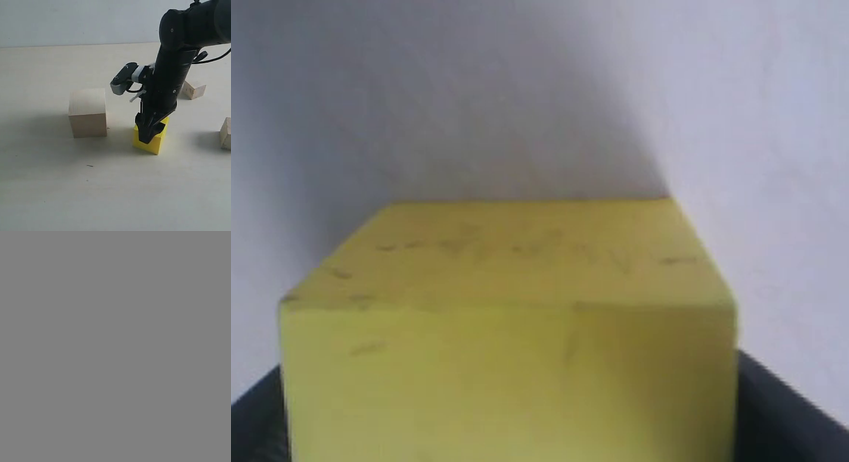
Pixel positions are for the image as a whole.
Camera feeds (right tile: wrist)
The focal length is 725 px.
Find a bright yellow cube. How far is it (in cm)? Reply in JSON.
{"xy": [509, 322], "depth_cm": 9.4}
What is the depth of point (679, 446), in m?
0.10
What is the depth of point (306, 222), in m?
0.16
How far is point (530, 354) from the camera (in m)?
0.10
